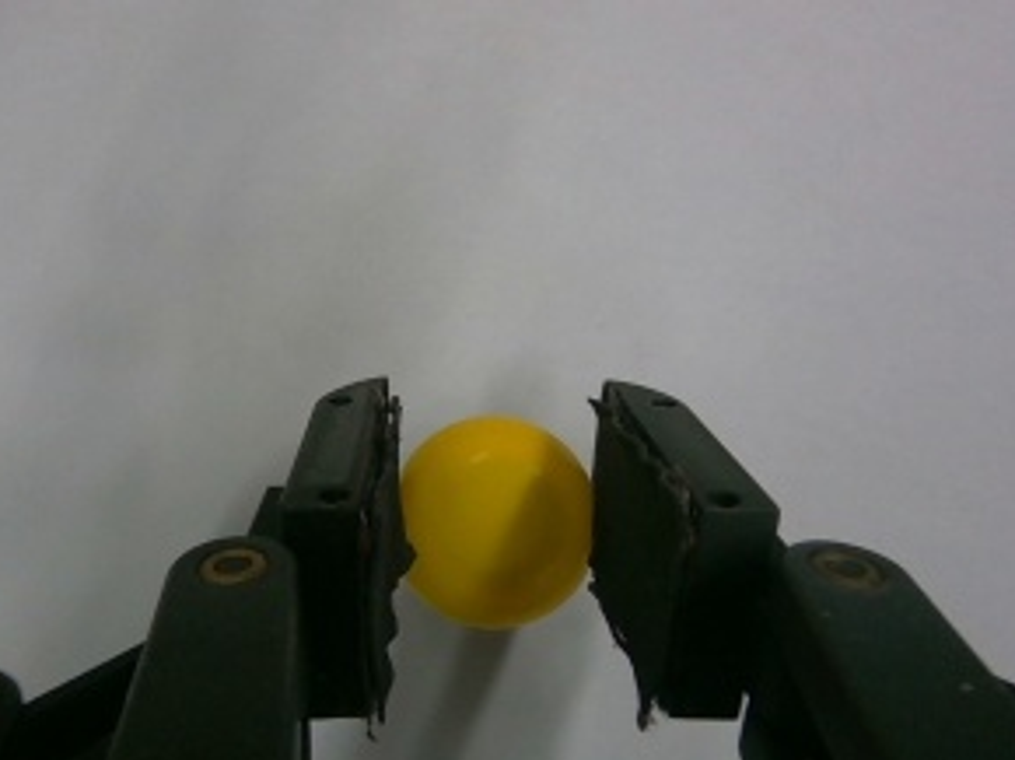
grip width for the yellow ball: 2.2 centimeters
